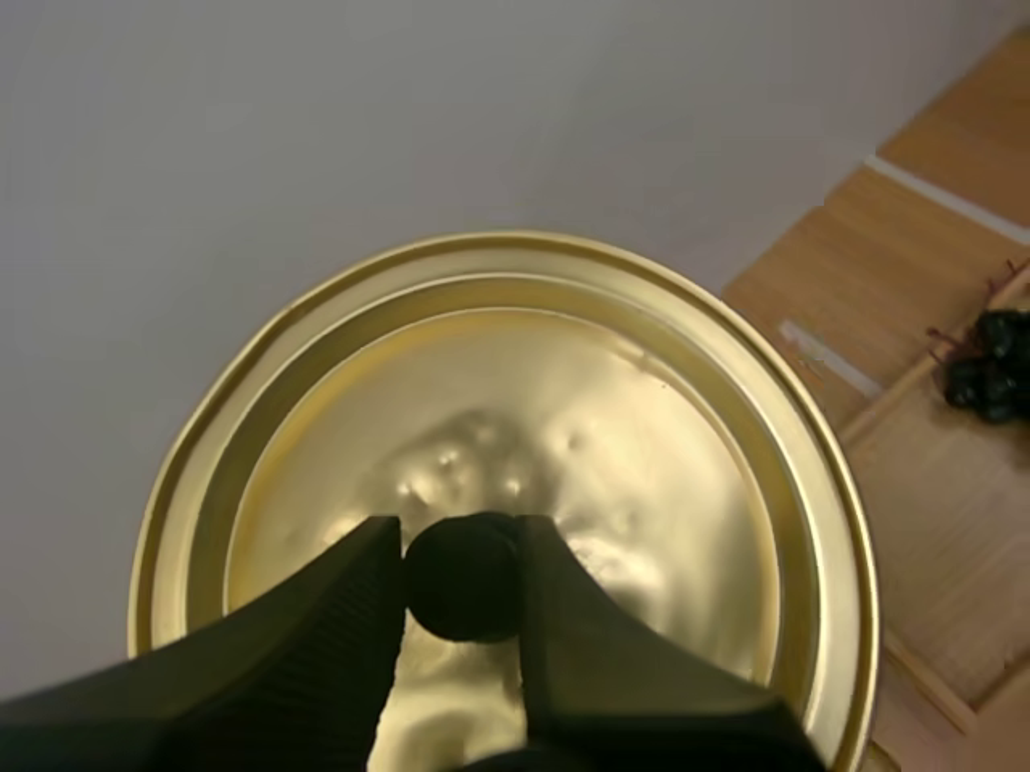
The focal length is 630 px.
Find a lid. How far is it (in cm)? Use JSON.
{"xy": [517, 373], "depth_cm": 15.5}
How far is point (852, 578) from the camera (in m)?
0.130
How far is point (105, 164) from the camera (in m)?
0.186
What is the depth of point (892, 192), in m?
0.503
